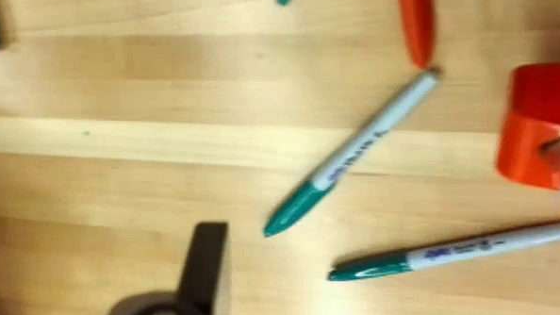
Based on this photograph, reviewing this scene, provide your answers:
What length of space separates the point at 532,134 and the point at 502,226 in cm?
9.4

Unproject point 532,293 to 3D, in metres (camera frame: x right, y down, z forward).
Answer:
(0.141, 0.076, 0.383)

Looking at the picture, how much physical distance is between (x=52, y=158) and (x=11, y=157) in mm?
31

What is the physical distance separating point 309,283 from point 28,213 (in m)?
0.202

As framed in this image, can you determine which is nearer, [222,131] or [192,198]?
[222,131]

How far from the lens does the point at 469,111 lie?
34.1 cm

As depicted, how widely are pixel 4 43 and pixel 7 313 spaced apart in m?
0.240

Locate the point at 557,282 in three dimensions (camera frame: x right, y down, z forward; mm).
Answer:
(152, 68, 374)

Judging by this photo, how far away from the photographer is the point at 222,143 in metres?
0.398

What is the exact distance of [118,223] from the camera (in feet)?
1.495

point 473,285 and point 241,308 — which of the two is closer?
point 473,285

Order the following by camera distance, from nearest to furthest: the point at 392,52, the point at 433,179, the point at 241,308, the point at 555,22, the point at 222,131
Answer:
the point at 555,22
the point at 392,52
the point at 433,179
the point at 222,131
the point at 241,308

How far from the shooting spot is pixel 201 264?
5.34 inches

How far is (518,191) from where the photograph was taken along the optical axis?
0.354 meters

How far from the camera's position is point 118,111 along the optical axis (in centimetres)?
41.0

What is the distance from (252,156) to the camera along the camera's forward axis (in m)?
0.395

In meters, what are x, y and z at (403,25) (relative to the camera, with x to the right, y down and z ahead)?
(0.058, -0.061, 0.321)

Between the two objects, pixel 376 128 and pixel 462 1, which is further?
pixel 376 128

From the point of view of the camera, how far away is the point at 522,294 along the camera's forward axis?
1.261ft

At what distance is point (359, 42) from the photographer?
1.119ft

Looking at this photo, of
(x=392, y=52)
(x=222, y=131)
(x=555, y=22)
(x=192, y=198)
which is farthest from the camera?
(x=192, y=198)

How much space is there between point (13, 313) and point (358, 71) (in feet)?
1.167

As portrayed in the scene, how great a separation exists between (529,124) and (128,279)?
0.989 ft
